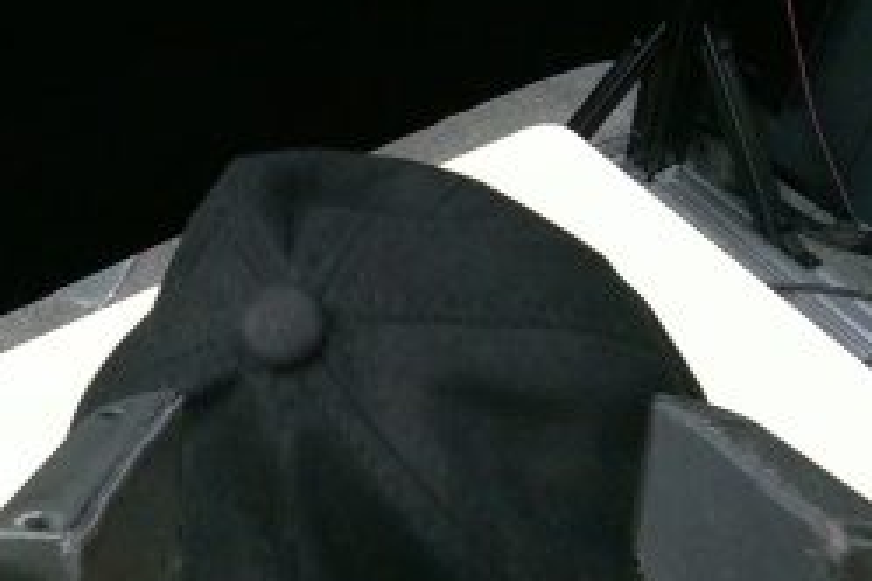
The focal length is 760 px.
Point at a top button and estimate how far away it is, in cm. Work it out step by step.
Location: (285, 327)
Edge pixels: (243, 327), (323, 327)
Size in the image = 323 − 243 = 80 px
True size ≈ 1.5 cm
Distance = focal length × true size ÷ size in the image = 760 × 1.5 ÷ 80 = 14.2 cm
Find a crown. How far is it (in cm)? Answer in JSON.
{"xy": [400, 491], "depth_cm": 14.1}
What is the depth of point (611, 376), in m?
0.152
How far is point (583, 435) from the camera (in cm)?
14.9
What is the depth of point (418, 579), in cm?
14.3
